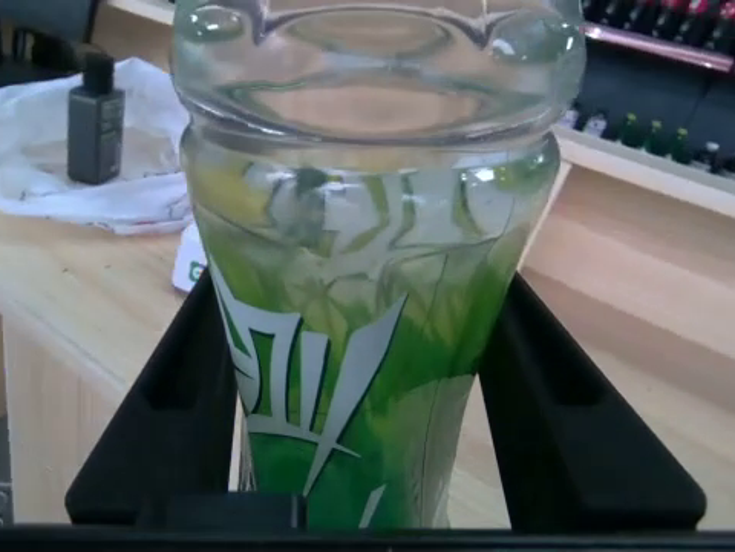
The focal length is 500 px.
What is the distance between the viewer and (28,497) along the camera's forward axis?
0.436 meters

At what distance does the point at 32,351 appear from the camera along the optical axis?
0.350 m

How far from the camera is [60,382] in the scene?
1.118 feet

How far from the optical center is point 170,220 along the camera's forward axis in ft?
1.716

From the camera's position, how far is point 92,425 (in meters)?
0.335
